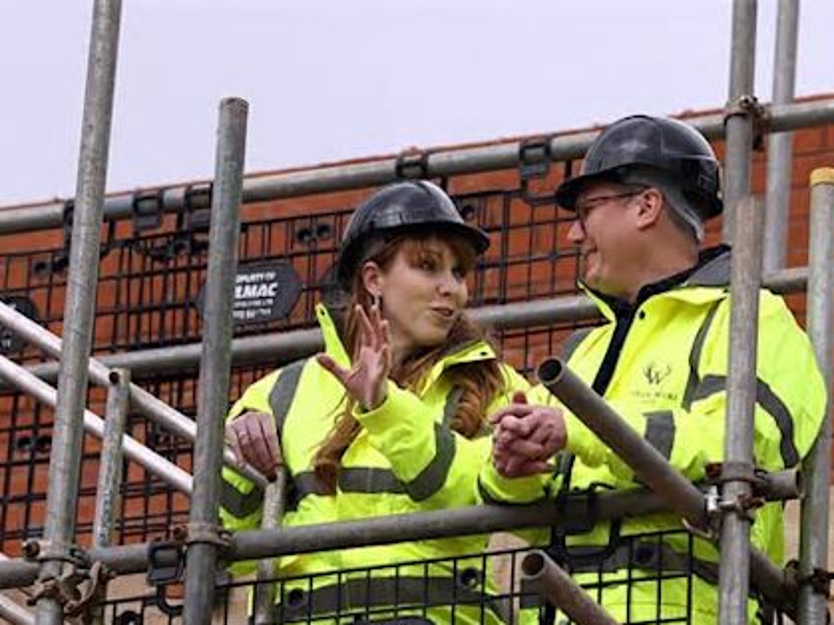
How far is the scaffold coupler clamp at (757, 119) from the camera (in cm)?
1072.7
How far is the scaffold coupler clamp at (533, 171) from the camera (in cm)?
1109.4
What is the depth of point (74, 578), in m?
9.41
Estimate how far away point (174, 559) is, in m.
9.27
